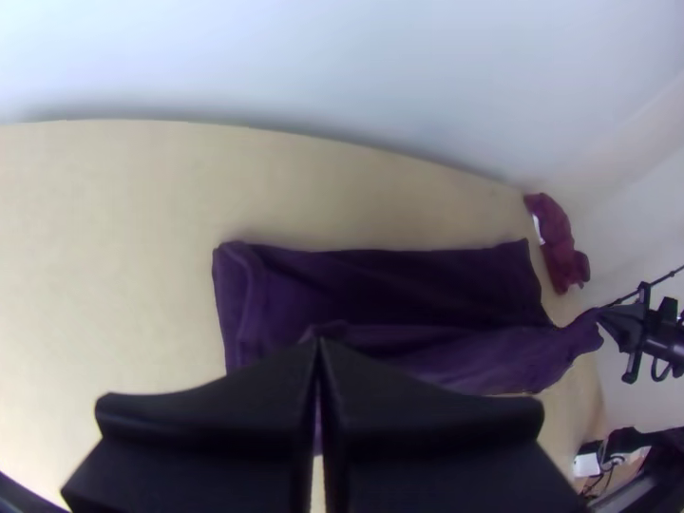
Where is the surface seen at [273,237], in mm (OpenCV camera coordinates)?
(-71, -19, 333)

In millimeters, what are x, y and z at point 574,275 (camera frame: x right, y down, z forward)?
(589, 43, 676)

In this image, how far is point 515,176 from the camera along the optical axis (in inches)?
37.28

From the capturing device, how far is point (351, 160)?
1.491 ft

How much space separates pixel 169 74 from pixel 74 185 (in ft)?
0.750

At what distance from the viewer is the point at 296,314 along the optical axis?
29.7 centimetres

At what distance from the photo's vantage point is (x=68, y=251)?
0.215 meters

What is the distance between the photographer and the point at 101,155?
265 mm

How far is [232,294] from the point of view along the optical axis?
0.896 ft

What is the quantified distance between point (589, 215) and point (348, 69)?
1.854 meters

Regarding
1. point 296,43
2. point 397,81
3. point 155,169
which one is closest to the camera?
point 155,169

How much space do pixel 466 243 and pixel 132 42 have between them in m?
0.585

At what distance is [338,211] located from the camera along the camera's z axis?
1.300 feet

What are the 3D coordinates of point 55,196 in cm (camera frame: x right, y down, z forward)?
(-27.5, -6.1, 22.3)

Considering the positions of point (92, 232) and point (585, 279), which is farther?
point (585, 279)

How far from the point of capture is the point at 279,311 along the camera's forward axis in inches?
11.41

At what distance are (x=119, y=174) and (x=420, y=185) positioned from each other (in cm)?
43.2

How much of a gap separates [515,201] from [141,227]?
0.780 meters

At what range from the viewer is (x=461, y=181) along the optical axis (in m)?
0.605

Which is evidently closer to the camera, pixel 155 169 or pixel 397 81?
pixel 155 169

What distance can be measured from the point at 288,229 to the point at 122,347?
206 millimetres

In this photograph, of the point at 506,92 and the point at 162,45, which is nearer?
the point at 162,45

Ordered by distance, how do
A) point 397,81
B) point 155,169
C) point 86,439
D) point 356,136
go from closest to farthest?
point 86,439, point 155,169, point 397,81, point 356,136
